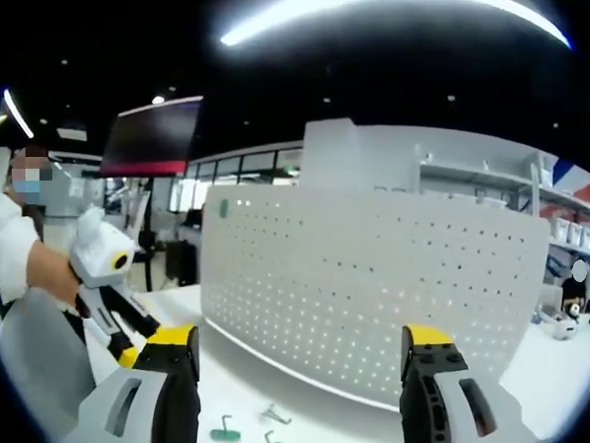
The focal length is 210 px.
Work out how far the spot at (227, 151) is from the camera's viewpoint. Report lengths in centimeters. No need to be exact. Leave out the unit.
479
depth of the spot at (297, 381)
Report lengths in centimeters. No need to be exact. Leave out the unit.
32
What's the depth to the spot at (170, 118) in centimeters? No need to be exact. Leave out the unit.
69
dist the spot at (227, 151) to the spot at (190, 143) in centimeters? No need to be exact. Leave out the unit.
453
Could you check which is nearer to the camera, the spot at (198, 318) or the spot at (190, 143)?
spot at (198, 318)
How far is the spot at (384, 401) from where the picture was taken in centimeters? No need to be exact. Leave out the unit.
24
Let me know the depth of the spot at (277, 302). Report lengths in centimeters. No need to be exact. Leave out the unit.
37
